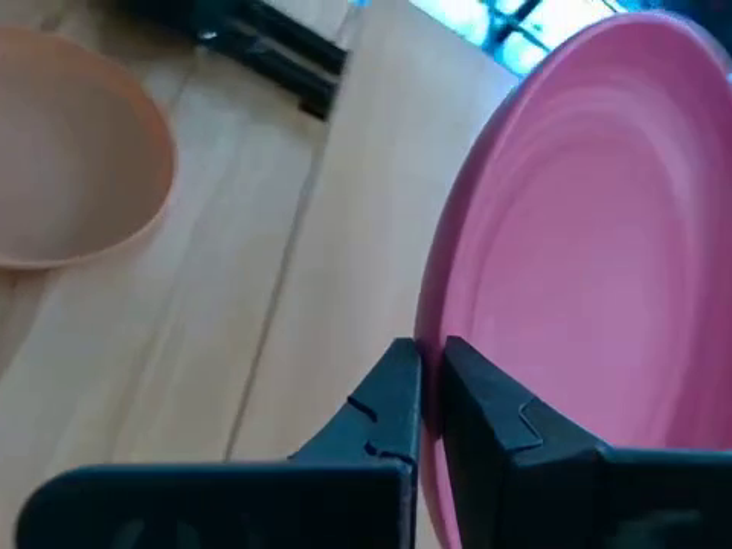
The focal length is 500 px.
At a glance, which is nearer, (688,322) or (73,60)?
(688,322)

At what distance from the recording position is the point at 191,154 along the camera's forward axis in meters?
0.415

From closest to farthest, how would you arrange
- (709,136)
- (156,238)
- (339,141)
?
(709,136)
(339,141)
(156,238)

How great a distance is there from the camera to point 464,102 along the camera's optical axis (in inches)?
15.04

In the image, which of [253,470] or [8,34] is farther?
[8,34]

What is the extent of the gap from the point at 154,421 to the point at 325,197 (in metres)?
0.188

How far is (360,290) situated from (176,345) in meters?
0.162

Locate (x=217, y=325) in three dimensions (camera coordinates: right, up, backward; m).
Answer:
(-0.110, -0.038, -0.372)

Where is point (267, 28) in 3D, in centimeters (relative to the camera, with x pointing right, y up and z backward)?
(-9.6, 24.2, -48.7)

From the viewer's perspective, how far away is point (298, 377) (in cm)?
23.0

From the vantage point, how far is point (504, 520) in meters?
0.062

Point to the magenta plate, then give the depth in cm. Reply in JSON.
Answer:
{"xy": [616, 290], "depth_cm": 16.3}

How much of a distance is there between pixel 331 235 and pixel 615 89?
15.8 cm

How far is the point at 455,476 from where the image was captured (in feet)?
0.275

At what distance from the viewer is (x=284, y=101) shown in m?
0.488

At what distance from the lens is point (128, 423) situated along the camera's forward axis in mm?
320

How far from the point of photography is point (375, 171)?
30.7 centimetres

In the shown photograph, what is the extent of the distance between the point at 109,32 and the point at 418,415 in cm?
47.1
